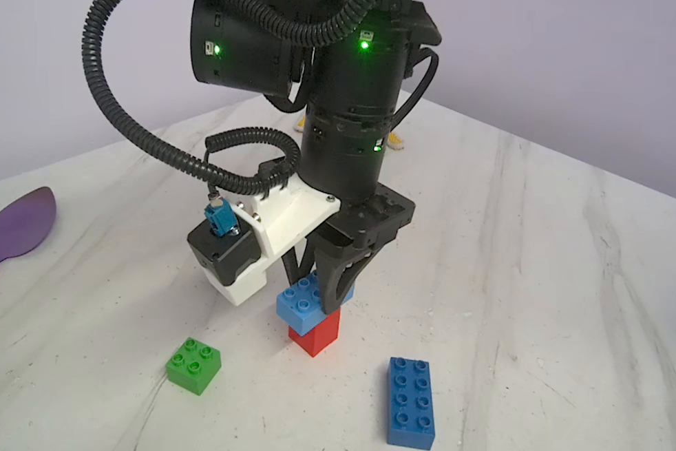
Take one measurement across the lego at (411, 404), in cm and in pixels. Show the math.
Physical size: about 6.6 cm
Opposite edges: (411, 359), (411, 447)
Apparent size = 447 - 359 = 88 px
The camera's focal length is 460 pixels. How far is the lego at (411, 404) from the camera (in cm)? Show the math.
Distance = focal length * physical size / apparent size = 460 * 6.6 / 88 = 34.5 cm
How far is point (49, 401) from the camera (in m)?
0.37
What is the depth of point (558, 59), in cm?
73.2
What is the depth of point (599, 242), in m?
0.56
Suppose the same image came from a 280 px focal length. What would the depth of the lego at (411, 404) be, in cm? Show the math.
Distance = focal length * physical size / apparent size = 280 * 6.6 / 88 = 21.0 cm
